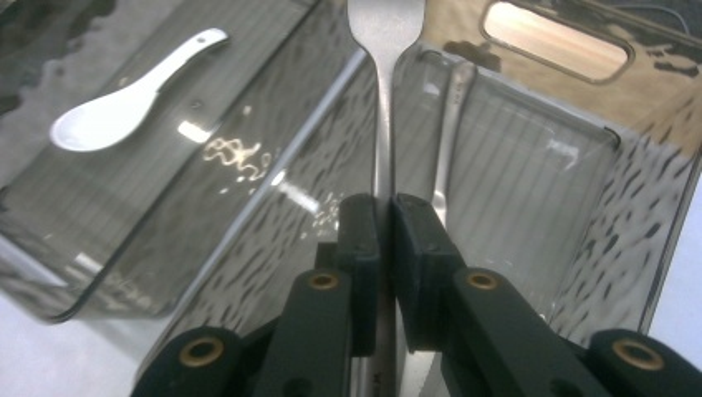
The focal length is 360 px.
nearer to lens (the spot at (345, 90) / the spot at (32, 17)): The spot at (345, 90)
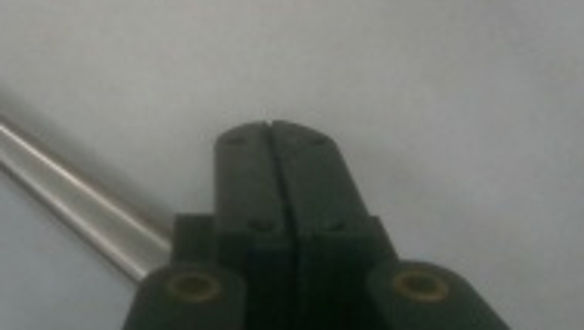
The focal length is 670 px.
nearer to lens (the spot at (199, 235) / the spot at (7, 161)): The spot at (199, 235)
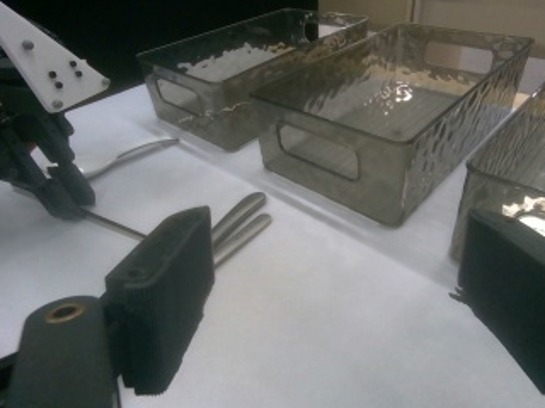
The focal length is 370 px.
nearer to lens (the spot at (118, 153) / the spot at (336, 249)): The spot at (336, 249)
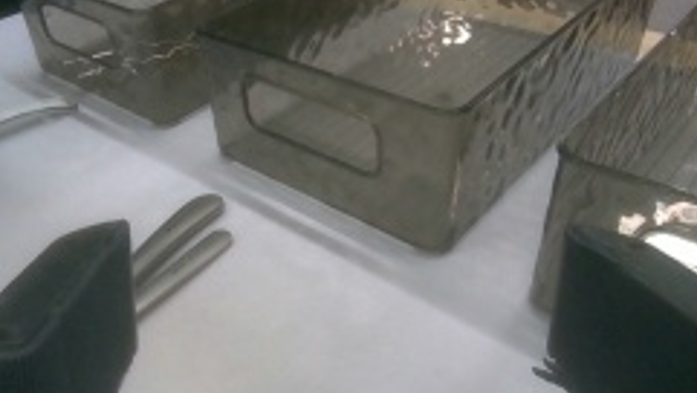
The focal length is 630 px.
nearer to lens (the spot at (631, 249) / the spot at (646, 7)): The spot at (631, 249)
